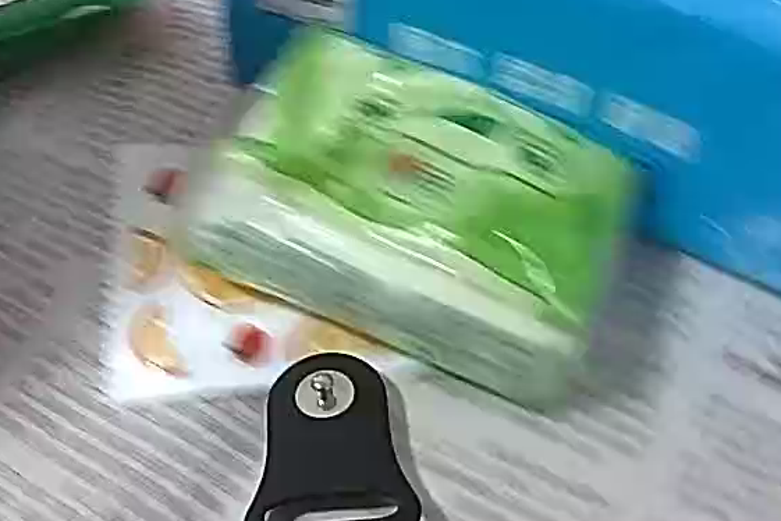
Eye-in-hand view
From this photo, how wide is the light-green tissue pack located at (430, 202)? I need it in inches. Round it. Don't use digits.

two inches

How far away from the viewer does the black strap located at (336, 467) sit? I need it in inches. Round it. Don't use digits.

five inches

Work out how long the light-green tissue pack located at (430, 202) is. I need it in inches. Round it. Don't use digits.

three inches

Tell me how far into the scene the light-green tissue pack located at (430, 202) sits, measured from the camera. I need it in inches. Round it. Don't use digits.

six inches

